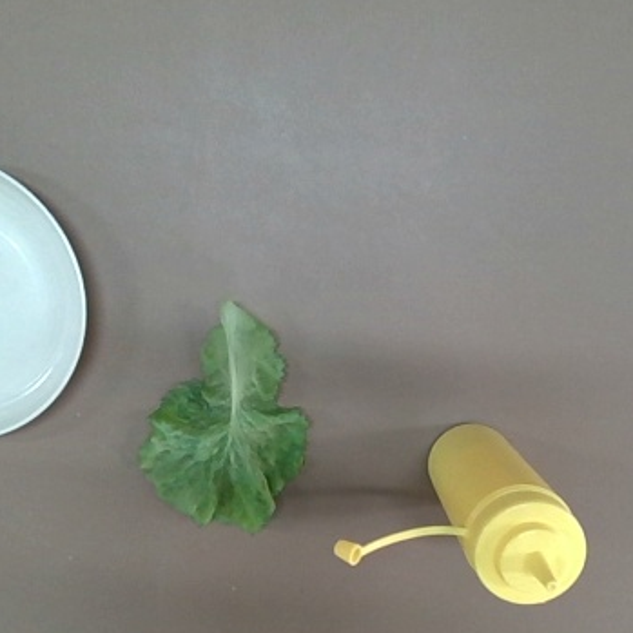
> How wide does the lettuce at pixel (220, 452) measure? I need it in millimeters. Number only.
111
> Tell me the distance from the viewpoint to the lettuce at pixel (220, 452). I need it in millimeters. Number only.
516
